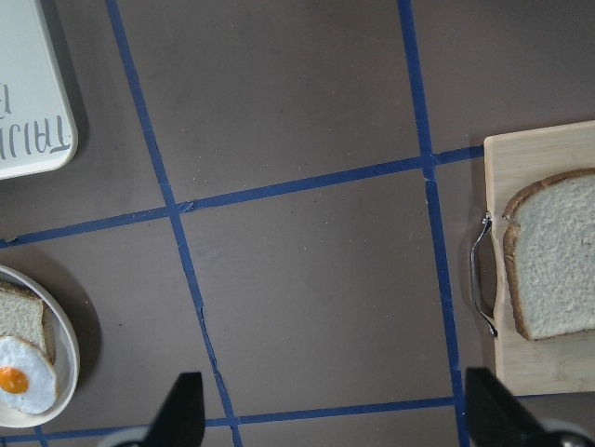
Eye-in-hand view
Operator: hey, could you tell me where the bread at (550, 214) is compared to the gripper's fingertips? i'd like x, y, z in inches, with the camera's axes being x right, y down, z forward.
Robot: (7.2, -2.5, 7.0)
